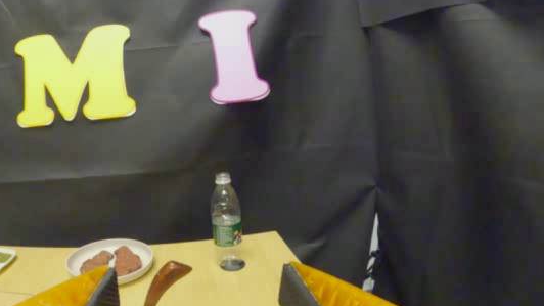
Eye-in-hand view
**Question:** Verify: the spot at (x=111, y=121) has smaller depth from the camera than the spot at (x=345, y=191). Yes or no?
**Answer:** yes

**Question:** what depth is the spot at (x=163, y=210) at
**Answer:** It's roughly 91.0 cm from the lens.

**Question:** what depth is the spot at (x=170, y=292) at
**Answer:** That's 57.7 cm.

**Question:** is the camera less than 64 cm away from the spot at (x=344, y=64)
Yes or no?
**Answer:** no

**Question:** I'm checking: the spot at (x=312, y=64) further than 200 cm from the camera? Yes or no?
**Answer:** no

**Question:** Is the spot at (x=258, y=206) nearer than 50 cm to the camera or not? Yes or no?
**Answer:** no

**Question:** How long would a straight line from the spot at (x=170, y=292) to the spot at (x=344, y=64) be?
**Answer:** 86.4 cm or so.

